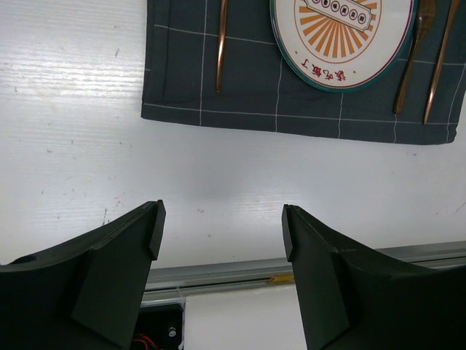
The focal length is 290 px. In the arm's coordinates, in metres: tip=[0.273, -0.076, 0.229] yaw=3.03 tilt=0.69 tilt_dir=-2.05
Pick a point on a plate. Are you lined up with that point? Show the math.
Plate: pixel (338, 44)
Going straight down, the gripper lands at: (179, 149)
Gap right in the picture ≈ 0.207 m
Gap up in the picture ≈ 0.131 m
Picture right, in the arm's axes = (cos(yaw), sin(yaw)) = (cos(3.03), sin(3.03)) = (-0.994, 0.111)
Picture up, in the arm's axes = (-sin(yaw), cos(yaw)) = (-0.111, -0.994)
Move = gap right × picture right + gap up × picture up = 0.207 × (-0.994, 0.111) + 0.131 × (-0.111, -0.994) = (-0.220, -0.107) m
Target = tip + move = (0.273, -0.076) + (-0.220, -0.107) = (0.053, -0.183) m
Length of the move = √((-0.220)² + (-0.107)²) = 0.245 m
Lined up (within 0.02 m)? 0.245 ≥ 0.02, so no
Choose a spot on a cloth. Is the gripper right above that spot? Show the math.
Cloth: pixel (264, 98)
Going straight down, the gripper lands at: (179, 149)
Gap right in the picture ≈ 0.109 m
Gap up in the picture ≈ 0.062 m
Picture right, in the arm's axes = (cos(yaw), sin(yaw)) = (cos(3.03), sin(3.03)) = (-0.994, 0.111)
Picture up, in the arm's axes = (-sin(yaw), cos(yaw)) = (-0.111, -0.994)
Move = gap right × picture right + gap up × picture up = 0.109 × (-0.994, 0.111) + 0.062 × (-0.111, -0.994) = (-0.115, -0.050) m
Target = tip + move = (0.273, -0.076) + (-0.115, -0.050) = (0.158, -0.126) m
Length of the move = √((-0.115)² + (-0.050)²) = 0.125 m
Lined up (within 0.02 m)? 0.125 ≥ 0.02, so no
